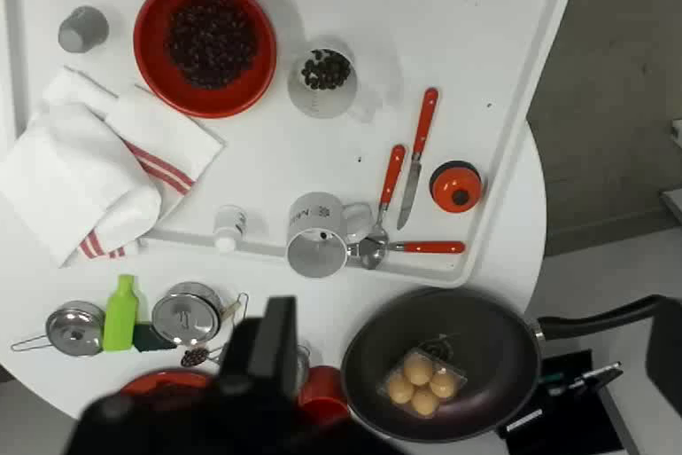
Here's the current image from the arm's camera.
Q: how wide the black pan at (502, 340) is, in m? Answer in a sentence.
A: The width across the black pan at (502, 340) works out to 0.311 meters.
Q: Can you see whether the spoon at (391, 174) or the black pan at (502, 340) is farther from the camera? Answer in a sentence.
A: Of the spoon at (391, 174) and the black pan at (502, 340), the more distant from the viewpoint is the black pan.
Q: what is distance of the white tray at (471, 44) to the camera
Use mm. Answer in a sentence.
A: The distance from the camera to the white tray at (471, 44) is 798 millimeters.
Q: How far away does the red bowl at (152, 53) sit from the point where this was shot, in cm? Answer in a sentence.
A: The red bowl at (152, 53) sits 76.2 centimeters from the camera.
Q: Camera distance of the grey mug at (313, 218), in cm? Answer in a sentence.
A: The grey mug at (313, 218) lies at roughly 85.1 centimeters from the camera.
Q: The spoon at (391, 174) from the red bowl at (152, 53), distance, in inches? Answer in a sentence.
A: The spoon at (391, 174) and the red bowl at (152, 53) sit about 13.2 inches from each other.
